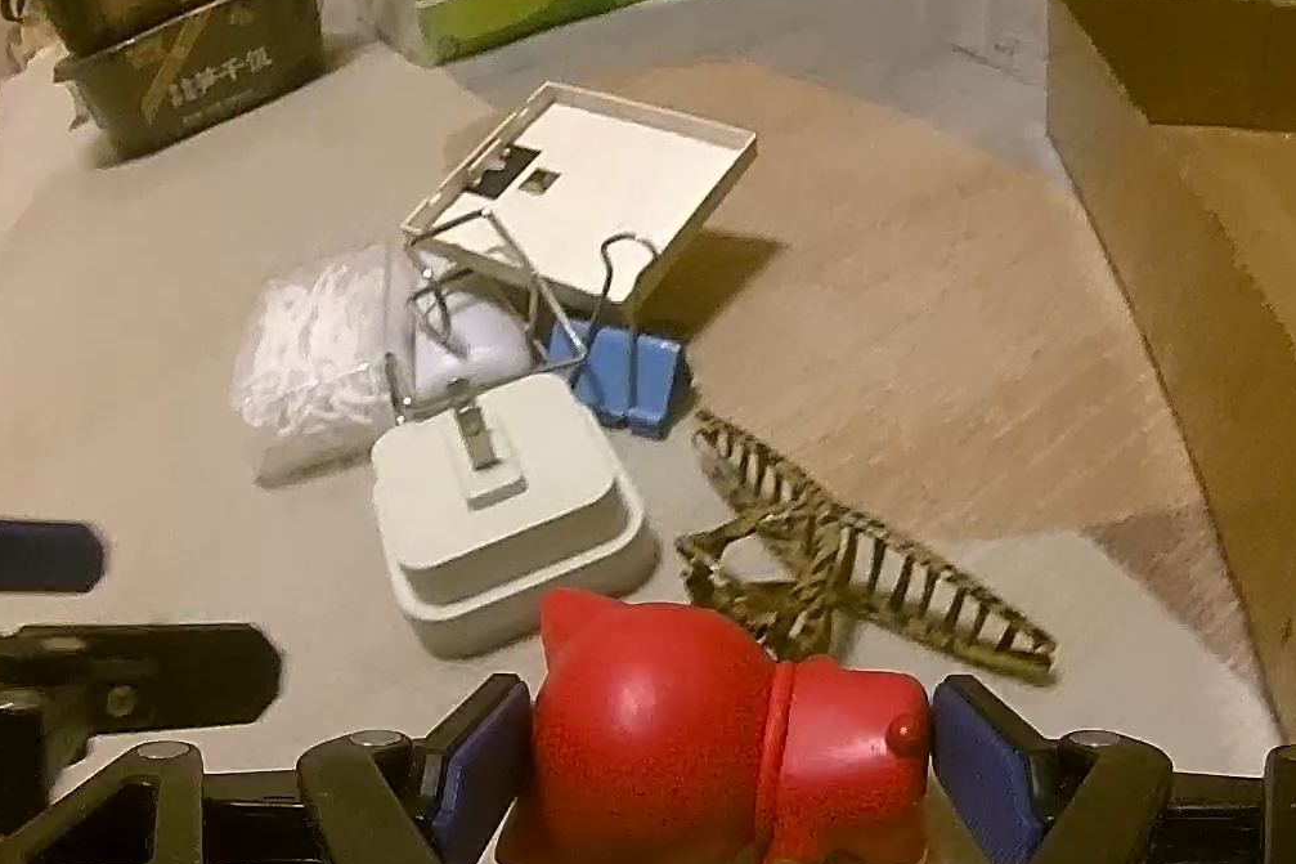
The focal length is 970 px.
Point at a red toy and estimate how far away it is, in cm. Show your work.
Pixel: (681, 748)
Endpoints: (533, 736), (920, 807)
Span in the image = √((920 - 533)² + (807 - 736)²) = 393 px
Physical span ≈ 5.2 cm
Distance from the camera = focal length · physical span / span in the image = 970 · 5.2 / 393 = 12.8 cm
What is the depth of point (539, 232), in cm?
29.6
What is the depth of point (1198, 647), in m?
0.20
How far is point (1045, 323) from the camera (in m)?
0.29
